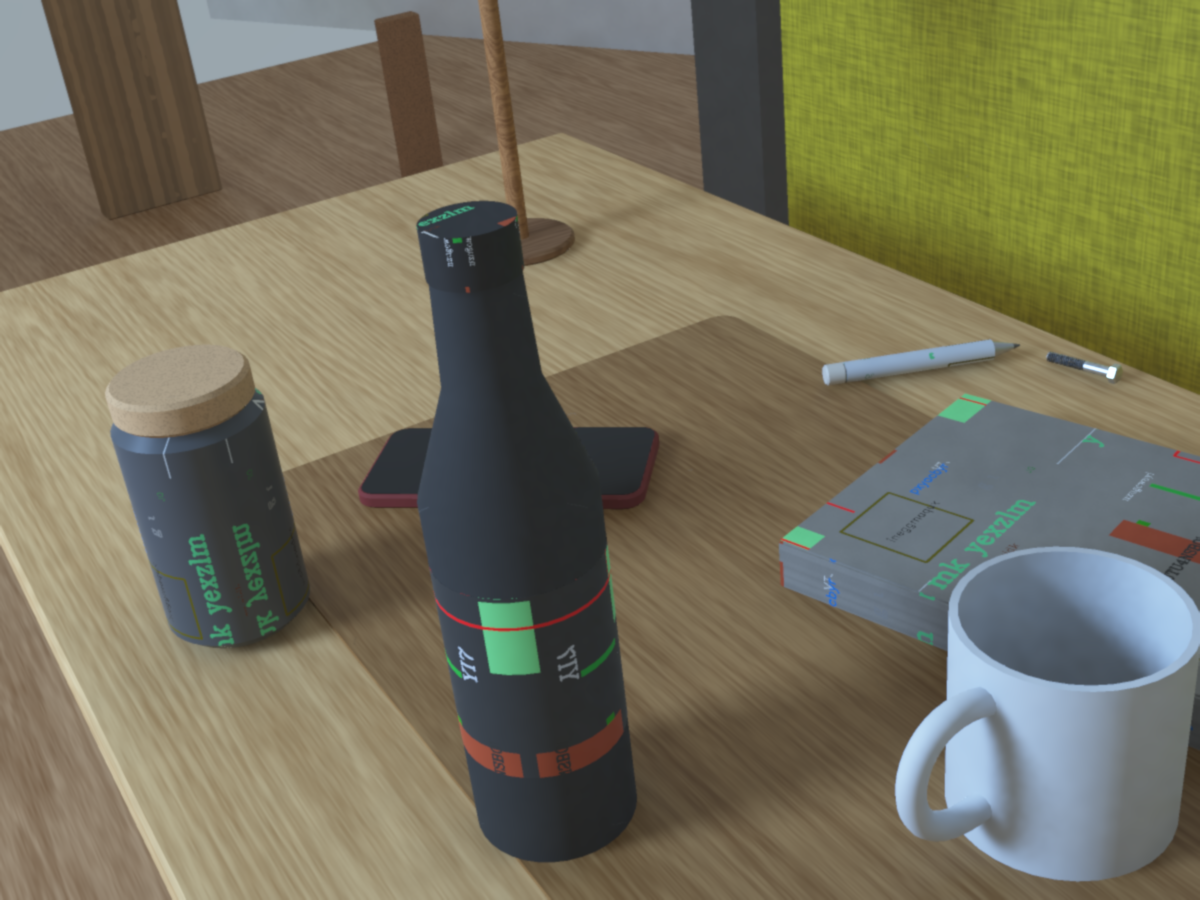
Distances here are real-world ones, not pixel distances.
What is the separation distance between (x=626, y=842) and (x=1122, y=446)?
12.36 inches

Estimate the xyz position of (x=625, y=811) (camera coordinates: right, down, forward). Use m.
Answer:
(0.009, 0.130, 0.523)

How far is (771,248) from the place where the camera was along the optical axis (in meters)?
0.993

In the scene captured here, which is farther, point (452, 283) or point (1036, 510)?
point (1036, 510)

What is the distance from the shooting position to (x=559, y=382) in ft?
2.766

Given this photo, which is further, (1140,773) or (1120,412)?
(1120,412)

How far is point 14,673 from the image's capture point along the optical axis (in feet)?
6.735

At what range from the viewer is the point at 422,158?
12.315 feet

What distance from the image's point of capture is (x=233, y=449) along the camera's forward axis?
60.1cm

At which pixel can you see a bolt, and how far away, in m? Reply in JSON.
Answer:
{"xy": [1087, 366], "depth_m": 0.787}

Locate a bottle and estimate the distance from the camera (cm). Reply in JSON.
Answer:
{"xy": [519, 559], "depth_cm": 45.1}

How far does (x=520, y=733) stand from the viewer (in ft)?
1.594

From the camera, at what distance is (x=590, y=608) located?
1.553 ft

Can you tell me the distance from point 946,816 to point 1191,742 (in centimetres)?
11.6

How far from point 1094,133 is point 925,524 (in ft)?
1.884

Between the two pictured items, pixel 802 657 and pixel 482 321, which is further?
pixel 802 657

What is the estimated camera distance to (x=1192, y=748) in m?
0.532

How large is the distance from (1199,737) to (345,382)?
531 mm

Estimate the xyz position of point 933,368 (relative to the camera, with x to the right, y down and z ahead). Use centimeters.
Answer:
(18.6, -4.5, 80.7)
